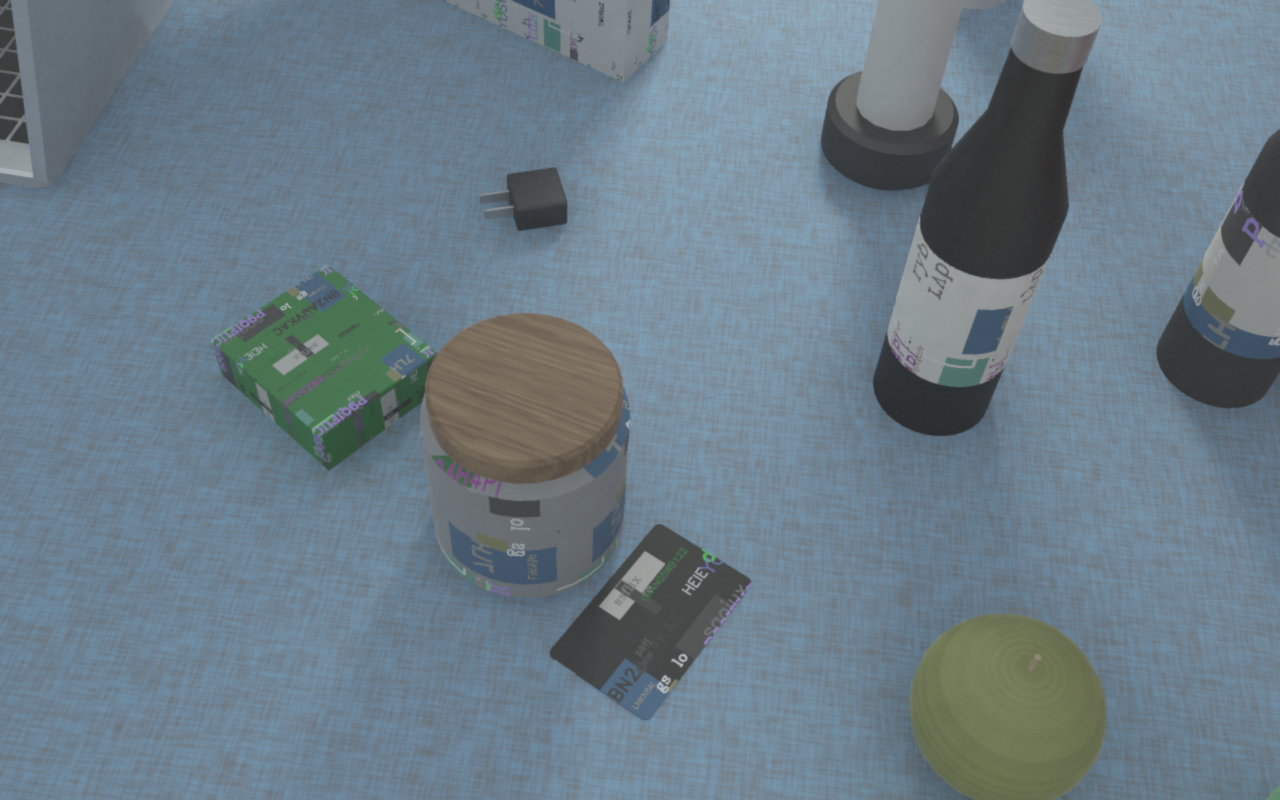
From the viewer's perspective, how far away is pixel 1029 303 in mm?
609

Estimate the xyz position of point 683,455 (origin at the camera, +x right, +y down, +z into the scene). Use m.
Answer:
(0.021, 0.027, 0.656)

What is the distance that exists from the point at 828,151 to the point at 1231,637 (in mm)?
348

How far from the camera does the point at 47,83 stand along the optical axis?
0.697 m

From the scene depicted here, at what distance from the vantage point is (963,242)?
570mm

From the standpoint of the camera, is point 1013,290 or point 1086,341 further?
point 1086,341

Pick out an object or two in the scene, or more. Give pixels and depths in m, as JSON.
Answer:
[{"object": "jar", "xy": [526, 453], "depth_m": 0.524}, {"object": "bottle", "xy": [986, 231], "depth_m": 0.561}]

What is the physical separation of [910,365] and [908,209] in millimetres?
162

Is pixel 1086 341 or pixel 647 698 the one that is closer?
pixel 647 698

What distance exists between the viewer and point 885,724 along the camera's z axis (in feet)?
1.880

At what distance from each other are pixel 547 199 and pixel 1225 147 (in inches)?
16.53

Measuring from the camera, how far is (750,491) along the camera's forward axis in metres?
0.644

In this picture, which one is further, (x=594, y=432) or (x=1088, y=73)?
(x=1088, y=73)

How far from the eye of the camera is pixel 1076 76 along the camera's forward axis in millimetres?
517

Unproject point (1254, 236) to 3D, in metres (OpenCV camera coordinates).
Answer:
(0.283, -0.075, 0.613)

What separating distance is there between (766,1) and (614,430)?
45.1 cm

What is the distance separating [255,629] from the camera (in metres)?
0.587

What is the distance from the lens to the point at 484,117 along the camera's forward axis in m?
0.803
